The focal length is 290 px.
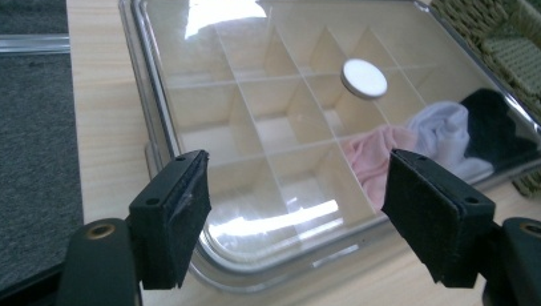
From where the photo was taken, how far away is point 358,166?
0.217 meters

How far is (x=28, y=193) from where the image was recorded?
757 millimetres

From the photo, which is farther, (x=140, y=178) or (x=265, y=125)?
(x=265, y=125)

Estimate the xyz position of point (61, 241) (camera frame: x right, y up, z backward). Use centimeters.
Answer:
(-52.9, -22.4, -72.6)

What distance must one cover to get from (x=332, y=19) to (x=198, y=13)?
0.134 metres

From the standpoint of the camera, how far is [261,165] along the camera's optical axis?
0.200 m

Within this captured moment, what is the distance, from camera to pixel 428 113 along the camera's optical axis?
0.767 feet

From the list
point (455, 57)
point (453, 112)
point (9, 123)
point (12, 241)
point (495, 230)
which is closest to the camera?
point (495, 230)

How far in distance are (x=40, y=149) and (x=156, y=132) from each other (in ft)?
2.945

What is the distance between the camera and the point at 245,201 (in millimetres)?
218

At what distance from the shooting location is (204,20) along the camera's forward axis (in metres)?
0.230

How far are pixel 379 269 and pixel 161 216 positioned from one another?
0.206 meters

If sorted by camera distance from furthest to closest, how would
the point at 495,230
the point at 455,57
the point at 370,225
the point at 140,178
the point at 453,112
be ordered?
the point at 455,57 → the point at 453,112 → the point at 140,178 → the point at 370,225 → the point at 495,230

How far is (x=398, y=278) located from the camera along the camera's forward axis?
22.4 cm

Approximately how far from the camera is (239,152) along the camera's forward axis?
237mm

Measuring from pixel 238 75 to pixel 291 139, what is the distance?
3.32 inches

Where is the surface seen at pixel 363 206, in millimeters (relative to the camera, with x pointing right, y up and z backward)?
(63, -36, -195)

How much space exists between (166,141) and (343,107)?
190 millimetres

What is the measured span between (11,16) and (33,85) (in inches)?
12.95

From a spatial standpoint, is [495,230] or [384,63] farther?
[384,63]

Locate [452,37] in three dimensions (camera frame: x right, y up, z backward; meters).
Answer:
(0.184, 0.116, -0.288)

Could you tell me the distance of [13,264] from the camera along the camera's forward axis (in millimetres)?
680

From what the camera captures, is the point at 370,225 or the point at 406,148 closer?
the point at 370,225
